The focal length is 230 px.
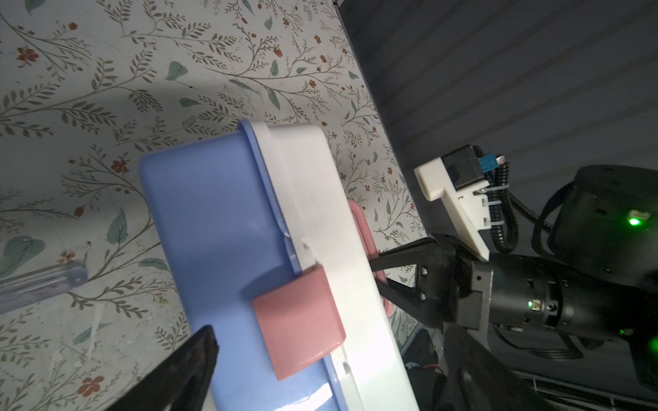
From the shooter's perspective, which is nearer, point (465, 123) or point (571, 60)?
point (571, 60)

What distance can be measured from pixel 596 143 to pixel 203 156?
0.558 metres

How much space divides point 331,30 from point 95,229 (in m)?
0.520

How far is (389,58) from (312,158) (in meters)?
0.537

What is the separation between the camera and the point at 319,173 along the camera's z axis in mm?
146

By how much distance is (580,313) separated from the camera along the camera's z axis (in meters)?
0.171

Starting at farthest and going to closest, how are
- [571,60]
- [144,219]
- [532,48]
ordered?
[532,48]
[571,60]
[144,219]

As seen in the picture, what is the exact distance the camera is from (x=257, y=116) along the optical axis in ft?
1.126

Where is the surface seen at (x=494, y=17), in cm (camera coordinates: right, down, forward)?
(29.2, -31.0, 40.9)

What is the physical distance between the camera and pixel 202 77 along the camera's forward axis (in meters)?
0.306

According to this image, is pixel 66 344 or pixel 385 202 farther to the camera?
pixel 385 202

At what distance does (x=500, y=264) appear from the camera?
0.630 feet

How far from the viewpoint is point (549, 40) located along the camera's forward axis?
1.222 feet

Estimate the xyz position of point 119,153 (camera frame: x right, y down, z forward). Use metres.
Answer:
(-0.215, -0.049, 0.236)

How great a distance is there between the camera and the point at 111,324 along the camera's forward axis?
20.6 centimetres

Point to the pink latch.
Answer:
[297, 320]

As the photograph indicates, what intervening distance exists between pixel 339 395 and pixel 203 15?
44.1 centimetres

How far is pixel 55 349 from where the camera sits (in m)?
0.184
